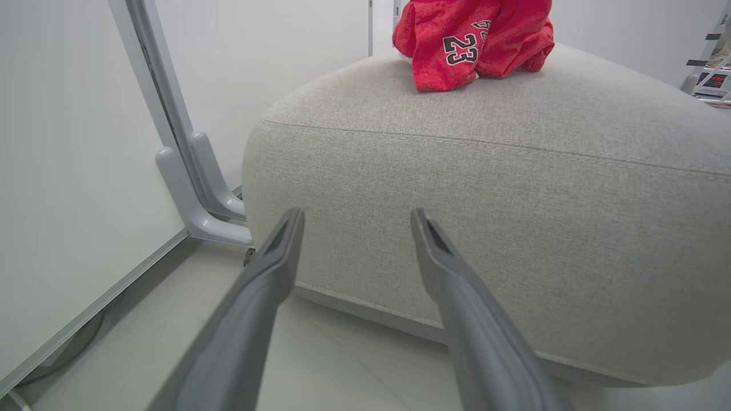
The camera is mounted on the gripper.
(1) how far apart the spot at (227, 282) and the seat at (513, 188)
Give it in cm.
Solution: 52.8 cm.
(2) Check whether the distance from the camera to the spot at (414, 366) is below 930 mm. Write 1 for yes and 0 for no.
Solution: 1
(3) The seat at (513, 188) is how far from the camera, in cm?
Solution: 22.8 cm.
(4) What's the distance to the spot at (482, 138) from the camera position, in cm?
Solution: 23.9 cm.
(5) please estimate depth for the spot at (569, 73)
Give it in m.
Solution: 0.313 m.
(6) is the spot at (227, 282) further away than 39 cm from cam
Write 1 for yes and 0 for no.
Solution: 1
